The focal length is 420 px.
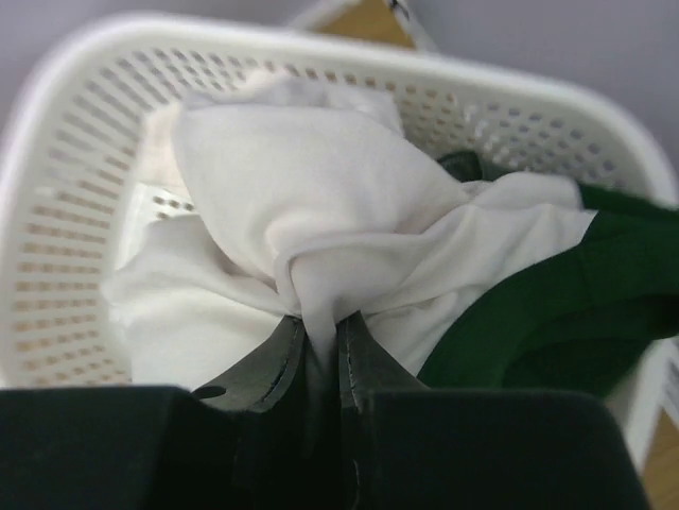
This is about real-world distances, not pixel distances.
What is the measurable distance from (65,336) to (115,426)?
278 mm

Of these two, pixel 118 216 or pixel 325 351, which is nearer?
pixel 325 351

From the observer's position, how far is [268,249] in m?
0.146

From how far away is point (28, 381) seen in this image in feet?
0.748

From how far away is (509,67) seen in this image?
0.997 ft

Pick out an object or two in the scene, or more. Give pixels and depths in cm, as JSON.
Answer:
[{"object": "white t-shirt", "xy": [318, 202], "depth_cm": 14.3}]

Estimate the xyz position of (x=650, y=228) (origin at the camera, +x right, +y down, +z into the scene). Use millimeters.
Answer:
(130, -12, 175)

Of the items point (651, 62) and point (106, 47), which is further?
point (651, 62)

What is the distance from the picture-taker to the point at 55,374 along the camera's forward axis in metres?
0.242

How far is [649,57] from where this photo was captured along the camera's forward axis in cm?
29.3

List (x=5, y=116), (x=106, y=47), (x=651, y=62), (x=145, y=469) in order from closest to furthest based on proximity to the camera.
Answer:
1. (x=145, y=469)
2. (x=106, y=47)
3. (x=5, y=116)
4. (x=651, y=62)

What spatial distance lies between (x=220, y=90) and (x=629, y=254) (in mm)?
248

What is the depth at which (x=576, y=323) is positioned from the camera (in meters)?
0.181

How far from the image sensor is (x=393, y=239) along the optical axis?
0.458 ft

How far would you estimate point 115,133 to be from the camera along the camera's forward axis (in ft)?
0.897

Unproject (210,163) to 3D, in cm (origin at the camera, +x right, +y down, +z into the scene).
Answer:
(-4.8, -3.5, 15.4)

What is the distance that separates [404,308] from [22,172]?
22.5cm

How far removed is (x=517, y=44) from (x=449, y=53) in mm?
49
